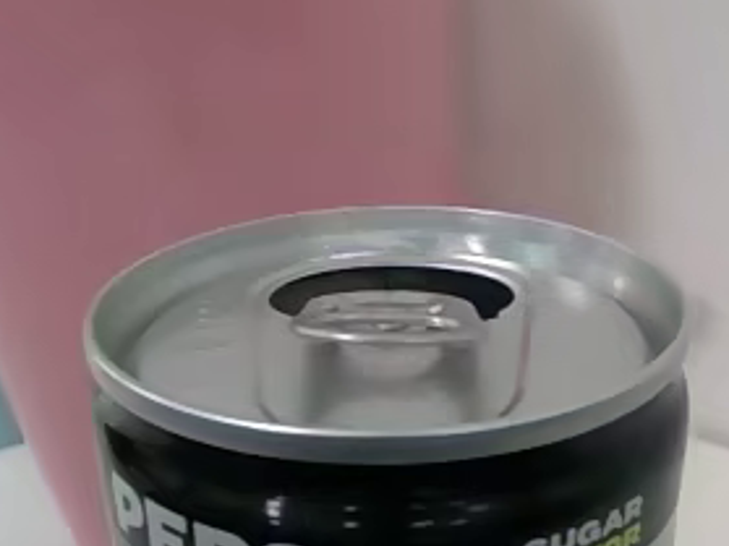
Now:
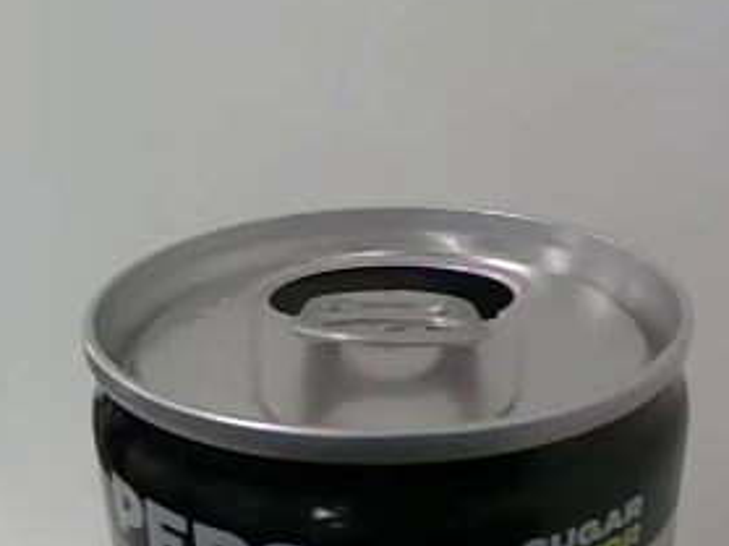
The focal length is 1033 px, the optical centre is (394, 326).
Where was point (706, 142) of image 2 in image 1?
out of view
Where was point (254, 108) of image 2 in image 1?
out of view
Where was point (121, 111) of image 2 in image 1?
out of view
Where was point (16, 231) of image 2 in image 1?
out of view
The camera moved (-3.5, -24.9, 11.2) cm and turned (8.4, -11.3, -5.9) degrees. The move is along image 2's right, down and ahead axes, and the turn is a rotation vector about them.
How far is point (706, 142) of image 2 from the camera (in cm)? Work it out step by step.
Match in image 1: out of view, so can't triangulate
Estimated depth ≈ 18.1 cm
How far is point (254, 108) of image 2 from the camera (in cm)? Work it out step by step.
Match in image 1: out of view, so can't triangulate
Estimated depth ≈ 27.2 cm
